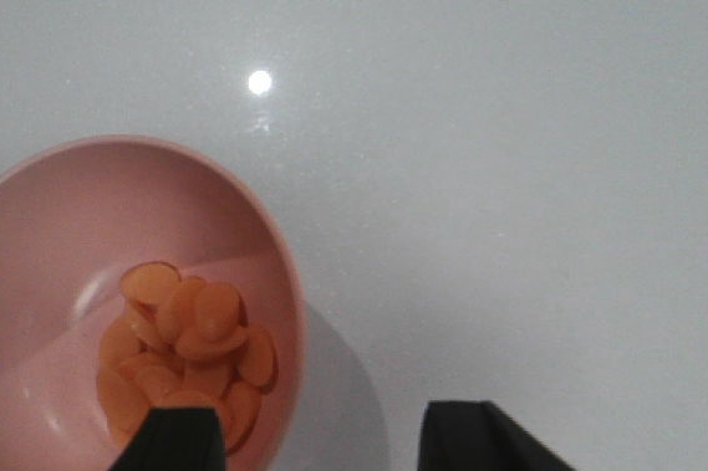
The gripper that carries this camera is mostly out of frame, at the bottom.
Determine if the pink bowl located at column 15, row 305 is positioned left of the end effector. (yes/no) yes
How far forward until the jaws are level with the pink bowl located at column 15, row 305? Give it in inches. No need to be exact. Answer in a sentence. In the gripper's forward direction, the gap from the tips to the pink bowl located at column 15, row 305 measures 4 inches.
